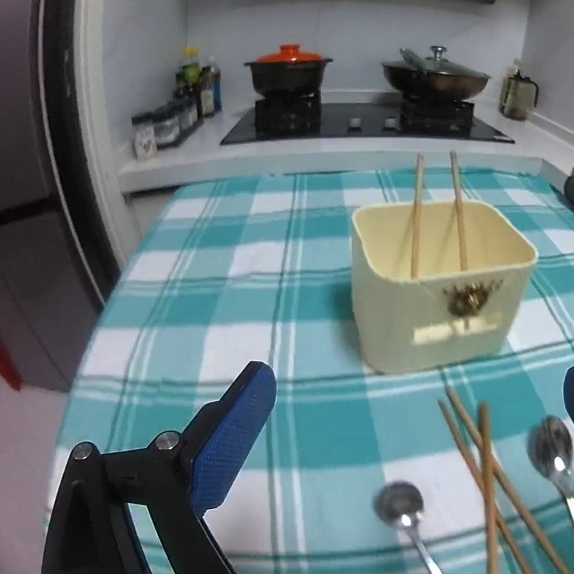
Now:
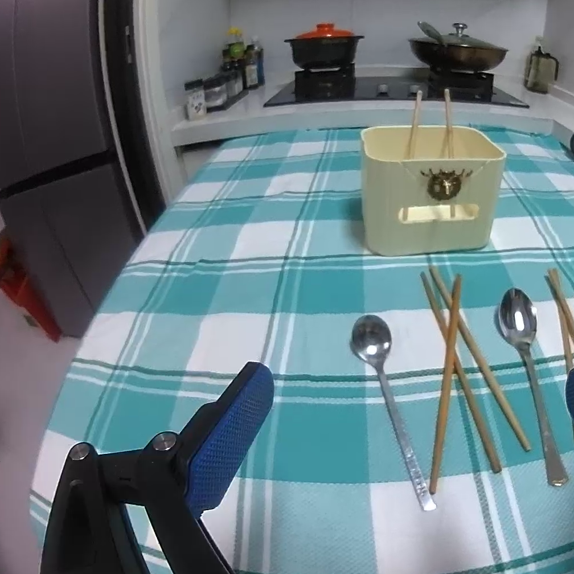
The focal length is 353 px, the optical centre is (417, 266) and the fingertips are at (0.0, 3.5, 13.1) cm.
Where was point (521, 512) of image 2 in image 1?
out of view
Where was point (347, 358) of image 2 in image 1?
[374, 525]
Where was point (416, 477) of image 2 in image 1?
out of view
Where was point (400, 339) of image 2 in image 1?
[432, 497]
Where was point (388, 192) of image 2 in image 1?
[399, 312]
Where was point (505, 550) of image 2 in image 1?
out of view
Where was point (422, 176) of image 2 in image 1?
[443, 295]
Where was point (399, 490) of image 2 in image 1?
out of view
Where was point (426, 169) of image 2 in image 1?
[449, 286]
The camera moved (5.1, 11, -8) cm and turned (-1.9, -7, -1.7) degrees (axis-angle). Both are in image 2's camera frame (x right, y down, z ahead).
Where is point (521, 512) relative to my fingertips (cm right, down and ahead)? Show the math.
In image 1: out of view, so can't triangulate
Estimated depth ≈ 19.7 cm
Right of the camera ≈ 7.4 cm
Down from the camera ≈ 17.5 cm
From the fingertips = (right, down, depth) - fingertips = (7.4, 17.5, 19.7) - (0.0, 3.5, 13.1) = (7.4, 14.0, 6.6) cm
Between the fingers? no
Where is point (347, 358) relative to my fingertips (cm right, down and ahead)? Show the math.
In image 1: (374, 525)
Lens distortion: too large to triangulate
Estimated depth ≈ 30.4 cm
Right of the camera ≈ -6.3 cm
Down from the camera ≈ 8.3 cm
From the fingertips = (right, down, depth) - fingertips = (-6.3, 8.3, 30.4) - (0.0, 3.5, 13.1) = (-6.3, 4.8, 17.3) cm
Between the fingers? no
